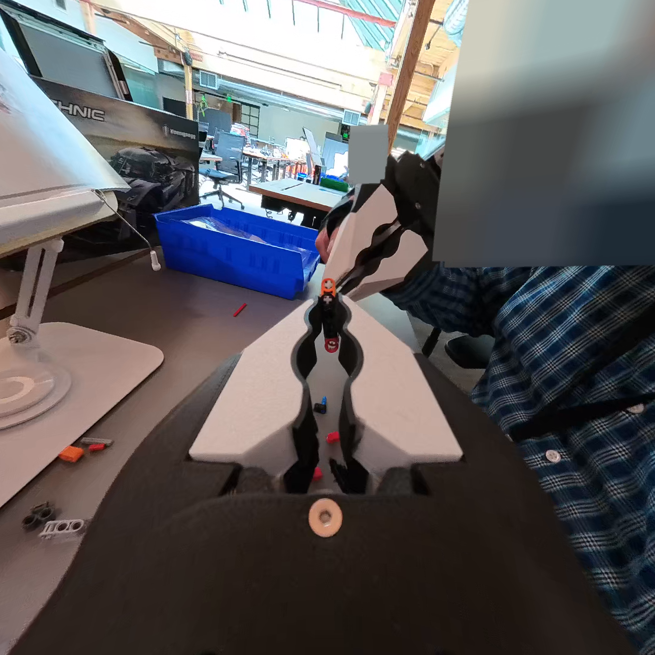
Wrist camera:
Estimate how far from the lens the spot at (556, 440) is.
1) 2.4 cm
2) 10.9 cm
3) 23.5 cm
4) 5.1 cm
3
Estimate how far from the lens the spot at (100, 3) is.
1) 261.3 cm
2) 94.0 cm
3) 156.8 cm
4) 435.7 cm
4
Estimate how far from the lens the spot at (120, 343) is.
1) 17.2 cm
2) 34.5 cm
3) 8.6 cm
2
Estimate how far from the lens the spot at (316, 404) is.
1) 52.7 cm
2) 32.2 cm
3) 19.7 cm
2
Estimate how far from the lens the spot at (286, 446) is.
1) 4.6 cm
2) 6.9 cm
2
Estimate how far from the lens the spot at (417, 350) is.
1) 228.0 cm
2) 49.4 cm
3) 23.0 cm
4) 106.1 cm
2
